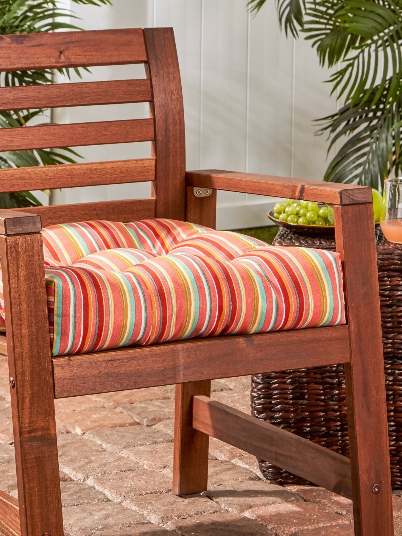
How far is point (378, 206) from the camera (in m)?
4.355
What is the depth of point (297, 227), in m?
4.208
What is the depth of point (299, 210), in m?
4.244
